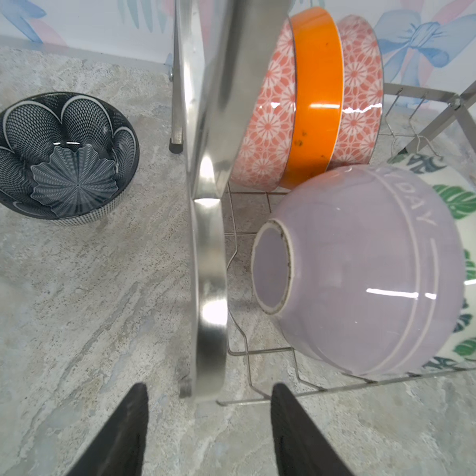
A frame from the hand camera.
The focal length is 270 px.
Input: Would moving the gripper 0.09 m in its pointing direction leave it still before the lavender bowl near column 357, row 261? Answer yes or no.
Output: no
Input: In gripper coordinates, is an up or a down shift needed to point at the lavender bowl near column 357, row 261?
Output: up
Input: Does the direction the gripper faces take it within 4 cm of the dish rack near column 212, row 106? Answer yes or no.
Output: no
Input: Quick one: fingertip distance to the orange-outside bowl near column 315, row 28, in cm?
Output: around 19.3 cm
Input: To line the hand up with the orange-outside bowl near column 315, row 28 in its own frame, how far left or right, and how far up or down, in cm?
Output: right by 6.4 cm, up by 12.4 cm
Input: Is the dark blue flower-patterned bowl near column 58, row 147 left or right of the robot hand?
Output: left
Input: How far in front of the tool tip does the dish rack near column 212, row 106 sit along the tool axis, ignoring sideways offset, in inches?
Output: around 0.5 in
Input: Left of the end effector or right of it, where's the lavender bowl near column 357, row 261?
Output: right
